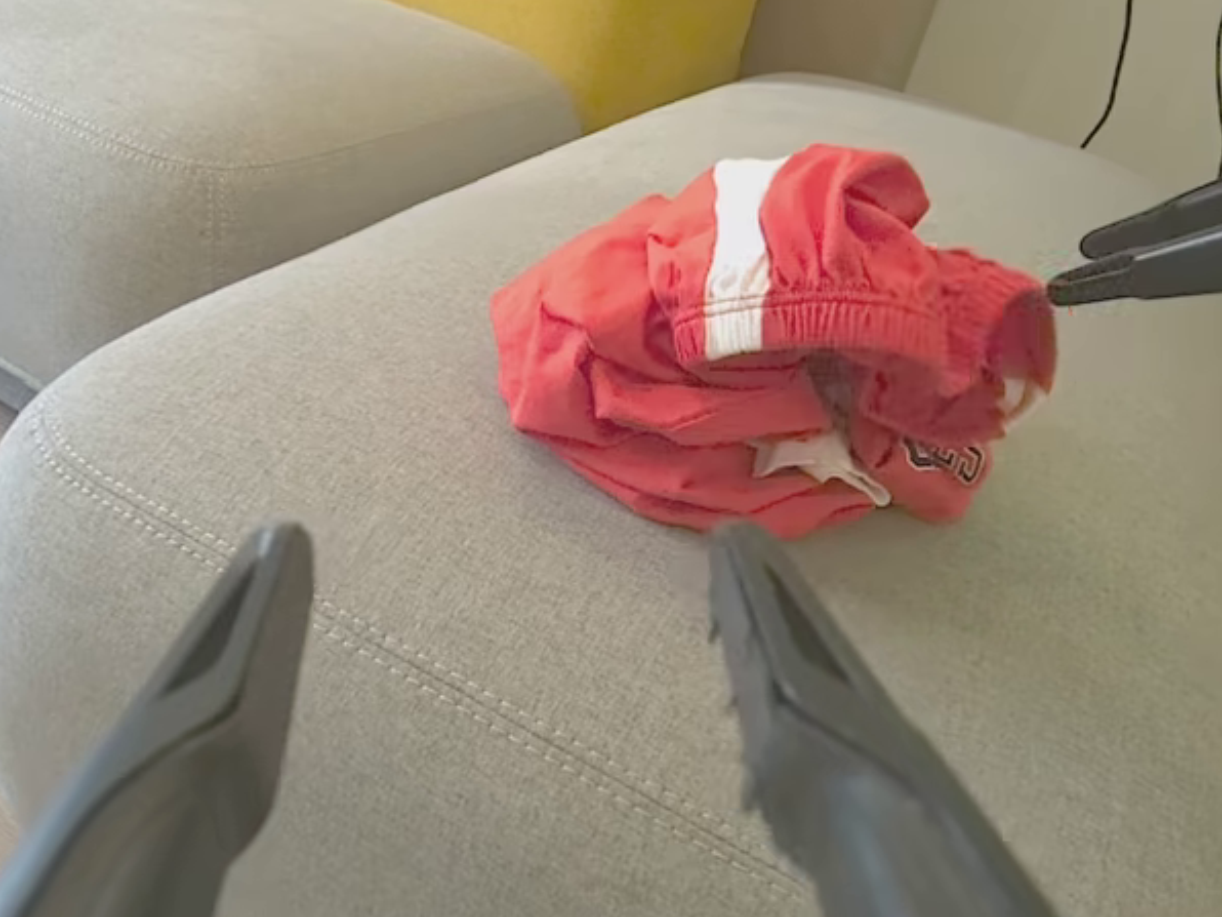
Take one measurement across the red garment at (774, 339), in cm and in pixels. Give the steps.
Physical size ≈ 13.9 cm
Edges: (756, 160), (795, 536)
Size in the image = √((795 − 756)² + (536 − 160)²) = 378 px
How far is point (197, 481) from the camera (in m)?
0.400
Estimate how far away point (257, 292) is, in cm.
50.8
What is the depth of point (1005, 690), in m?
0.345
